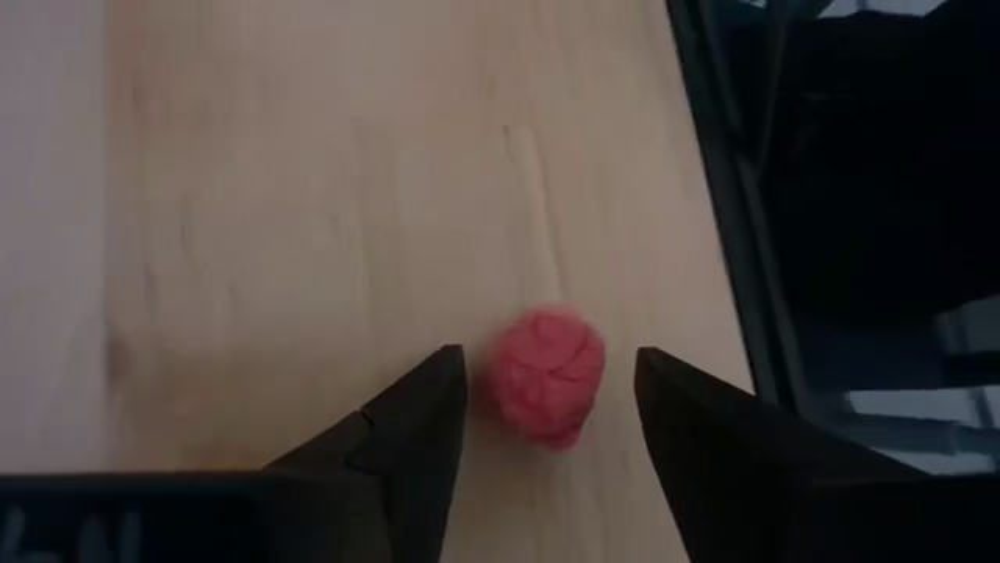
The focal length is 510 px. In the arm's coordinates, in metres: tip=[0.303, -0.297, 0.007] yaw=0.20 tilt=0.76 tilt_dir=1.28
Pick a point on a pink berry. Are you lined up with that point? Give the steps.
Pink berry: pixel (547, 376)
Going straight down, the gripper lands at: (550, 375)
Error right in the picture ≈ -0.005 m
Error up in the picture ≈ -0.001 m
Picture right, in the arm's axes = (cos(yaw), sin(yaw)) = (cos(0.20), sin(0.20)) = (0.980, 0.199)
Picture up, in the arm's axes = (-sin(yaw), cos(yaw)) = (-0.199, 0.980)
Move = error right * picture right + error up * picture up = -0.005 * (0.980, 0.199) + (-0.001) * (-0.199, 0.980) = (-0.005, -0.002) m
New position = tip + move = (0.303, -0.297) + (-0.005, -0.002) = (0.298, -0.299) m
Length of the move = sqrt((-0.005)^2 + (-0.002)^2) = 0.005 m
Lined up (within 0.02 m)? 0.005 < 0.02, so yes
